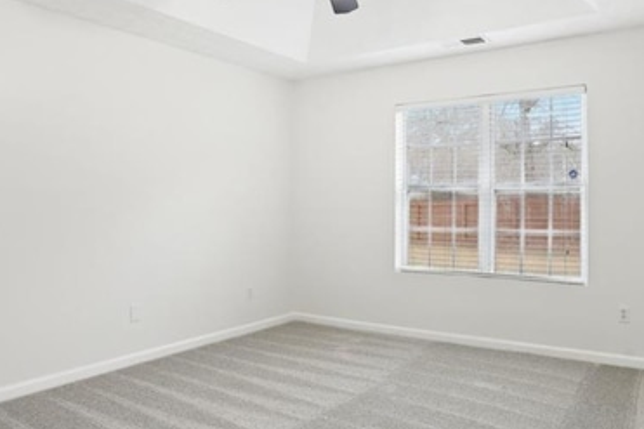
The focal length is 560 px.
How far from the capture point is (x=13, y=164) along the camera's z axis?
3.68 m

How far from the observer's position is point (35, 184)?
12.5ft

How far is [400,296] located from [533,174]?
1650 millimetres

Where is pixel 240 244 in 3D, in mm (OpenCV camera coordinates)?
(-780, 280, 5399)

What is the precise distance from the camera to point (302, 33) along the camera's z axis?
16.2 feet

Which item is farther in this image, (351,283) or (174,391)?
(351,283)

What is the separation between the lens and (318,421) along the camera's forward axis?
3.23 meters

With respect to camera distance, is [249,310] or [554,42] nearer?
[554,42]

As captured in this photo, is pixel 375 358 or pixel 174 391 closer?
pixel 174 391

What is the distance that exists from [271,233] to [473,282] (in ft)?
6.83

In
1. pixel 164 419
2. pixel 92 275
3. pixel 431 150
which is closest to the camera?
pixel 164 419

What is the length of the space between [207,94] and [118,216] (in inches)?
54.6

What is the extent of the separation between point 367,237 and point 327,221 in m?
0.49

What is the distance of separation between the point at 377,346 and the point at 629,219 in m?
2.27

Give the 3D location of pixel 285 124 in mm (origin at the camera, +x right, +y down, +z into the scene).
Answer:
(-380, -958, 5881)

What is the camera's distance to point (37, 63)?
3.78 meters

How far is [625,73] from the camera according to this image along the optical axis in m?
4.17

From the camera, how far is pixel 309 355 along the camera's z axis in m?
4.61

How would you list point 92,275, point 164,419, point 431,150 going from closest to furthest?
point 164,419, point 92,275, point 431,150

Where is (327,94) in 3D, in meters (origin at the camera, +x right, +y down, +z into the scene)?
(0.06, -1.24, 5.72)

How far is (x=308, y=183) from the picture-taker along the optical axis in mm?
5856

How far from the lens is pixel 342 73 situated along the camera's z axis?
5596 millimetres

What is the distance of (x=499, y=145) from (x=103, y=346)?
3597 mm
